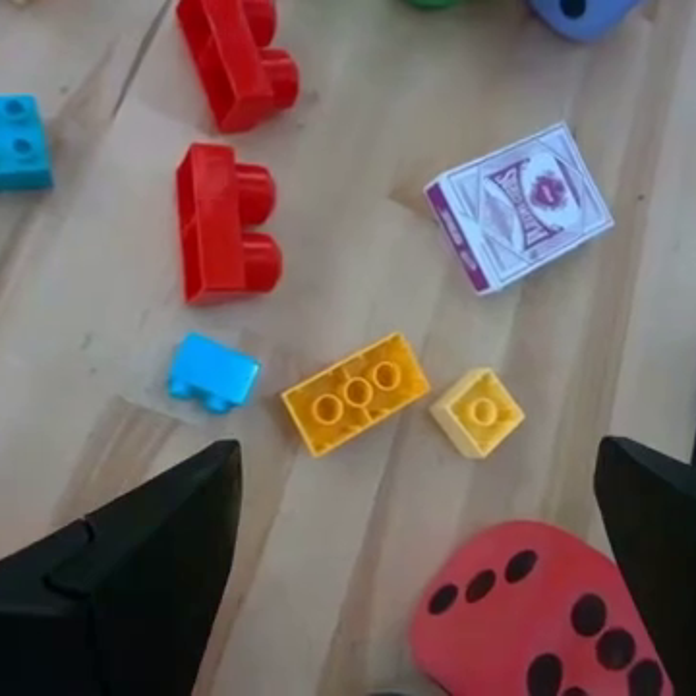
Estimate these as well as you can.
### How far must you still advance to be level with the pink-red die seen at (536, 615)? Reply in plain English.
Approximately 9.4 centimetres.

### How far should you strafe to line up with the pink-red die seen at (536, 615)? Reply in plain English.
Maybe 5.5 centimetres right.

